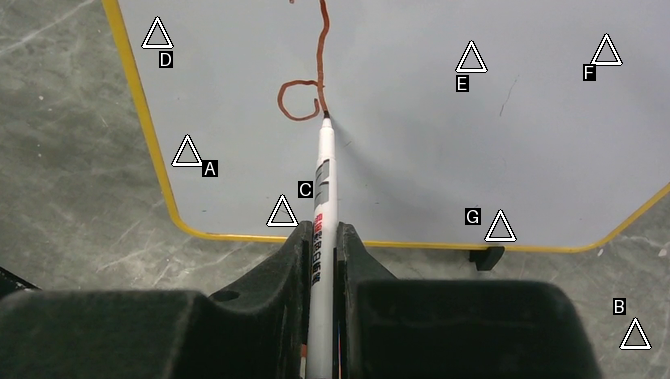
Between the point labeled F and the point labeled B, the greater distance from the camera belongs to the point labeled B.
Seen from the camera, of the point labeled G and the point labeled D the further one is the point labeled G.
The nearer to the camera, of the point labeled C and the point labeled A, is the point labeled A.
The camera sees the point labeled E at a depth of 168 millimeters.
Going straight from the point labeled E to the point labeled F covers 66 millimeters.
